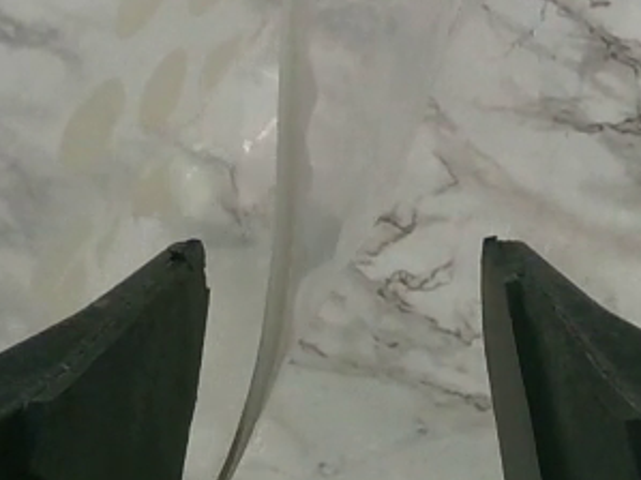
point column 464, row 333 observed depth ... 35.8 cm
point column 211, row 339 depth (from camera) ... 40.2 cm
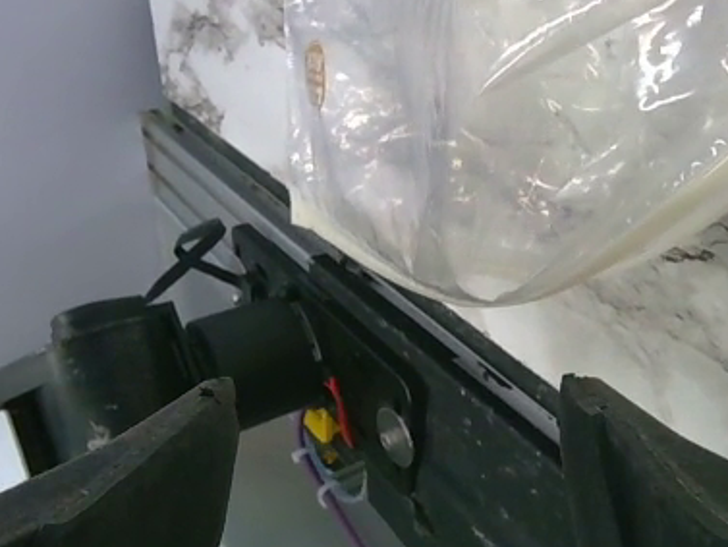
point column 309, row 16 observed depth ... 23.7 cm
point column 143, row 161 depth (from camera) ... 63.0 cm
